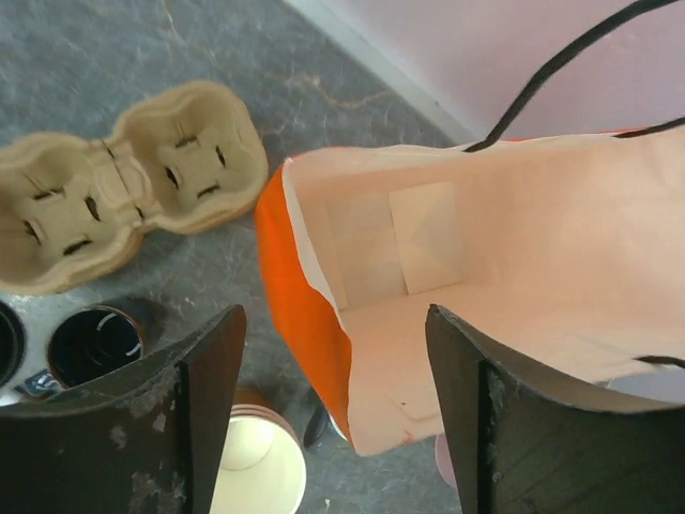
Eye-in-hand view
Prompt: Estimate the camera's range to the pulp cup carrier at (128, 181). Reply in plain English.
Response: 30.5 cm or so.

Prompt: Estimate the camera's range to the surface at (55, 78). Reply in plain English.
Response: 35.5 cm or so.

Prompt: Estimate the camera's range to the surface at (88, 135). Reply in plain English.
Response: 36.1 cm or so.

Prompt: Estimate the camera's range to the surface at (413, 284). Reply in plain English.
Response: 42.6 cm or so.

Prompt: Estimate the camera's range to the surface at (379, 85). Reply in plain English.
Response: 43.3 cm or so.

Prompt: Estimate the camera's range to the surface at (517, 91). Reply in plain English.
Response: 37.7 cm or so.

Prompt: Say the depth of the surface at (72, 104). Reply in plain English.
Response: 35.8 cm.

